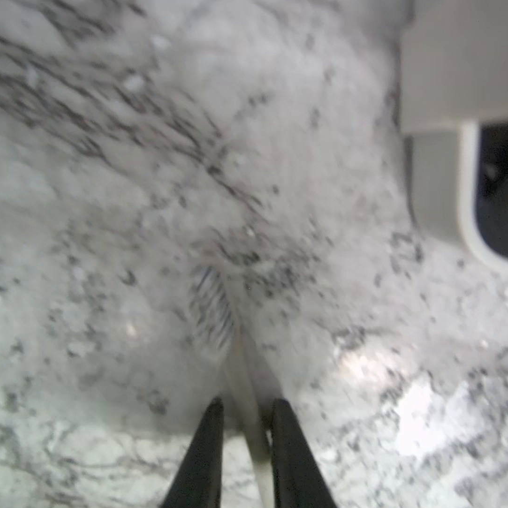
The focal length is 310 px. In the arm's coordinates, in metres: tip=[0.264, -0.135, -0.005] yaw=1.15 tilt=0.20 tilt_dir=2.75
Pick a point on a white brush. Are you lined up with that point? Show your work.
White brush: pixel (233, 354)
Where the gripper would land: (241, 415)
Offset right in the picture ≈ -0.002 m
Offset up in the picture ≈ 0.026 m
Picture right, in the arm's axes = (cos(yaw), sin(yaw)) = (cos(1.15), sin(1.15)) = (0.408, 0.913)
Picture up, in the arm's axes = (-sin(yaw), cos(yaw)) = (-0.913, 0.408)
Move = offset right × picture right + offset up × picture up = -0.002 × (0.408, 0.913) + 0.026 × (-0.913, 0.408) = (-0.025, 0.009) m
Target = tip + move = (0.264, -0.135) + (-0.025, 0.009) = (0.239, -0.126) m
Distance to move = √((-0.025)² + 0.009²) = 0.027 m
Lined up (within 0.02 m)? 0.027 ≥ 0.02, so no
